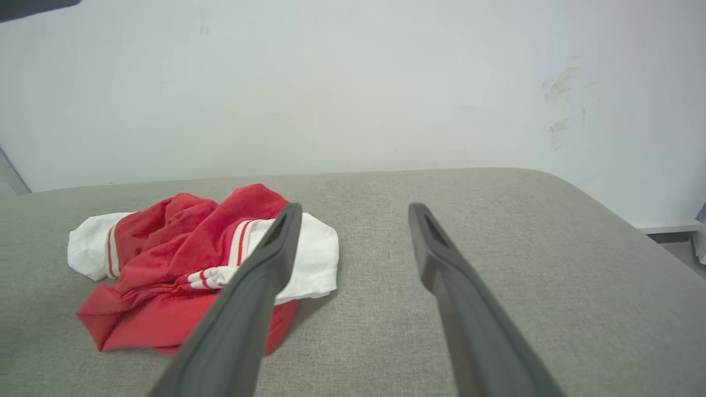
what is distance of the point at (199, 253) to the camera
Reply in plain English. The distance from the camera to the point at (199, 253) is 21.5 centimetres.
What is the true 3D distance from the point at (637, 336) to the point at (122, 245)? Reply in plain English. The distance from the point at (637, 336) to the point at (122, 245) is 46.1 centimetres.
Let me check the distance from the garment at (182, 259) to the point at (631, 177). Reply in plain English. The distance from the garment at (182, 259) to the point at (631, 177) is 96.0 centimetres.
whats closer to the camera the point at (408, 108) or the garment at (182, 259)
Reply in plain English. Out of the point at (408, 108) and the garment at (182, 259), closest to the camera is the garment at (182, 259).
